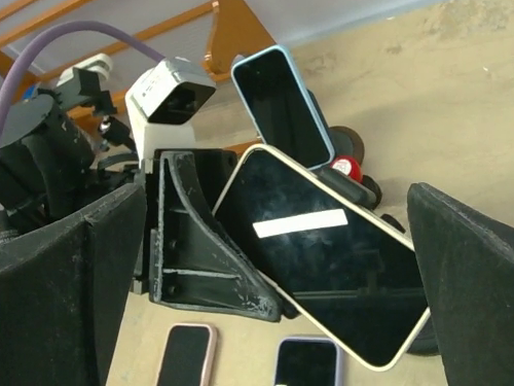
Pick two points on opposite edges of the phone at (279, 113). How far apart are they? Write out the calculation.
Physical size ~ 7.8 cm
Edges: (254, 126), (311, 98)
Size in pixels = sqrt((311 - 254)**2 + (126 - 98)**2) = 64 px
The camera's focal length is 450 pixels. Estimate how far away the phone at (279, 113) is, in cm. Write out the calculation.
Distance from the camera = focal length * physical size / size in pixels = 450 * 7.8 / 64 = 54.8 cm
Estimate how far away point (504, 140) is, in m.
0.490
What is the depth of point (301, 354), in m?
0.471
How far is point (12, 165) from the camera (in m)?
0.292
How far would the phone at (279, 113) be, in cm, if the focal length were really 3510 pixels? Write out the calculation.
Distance from the camera = focal length * physical size / size in pixels = 3510 * 7.8 / 64 = 427.8 cm
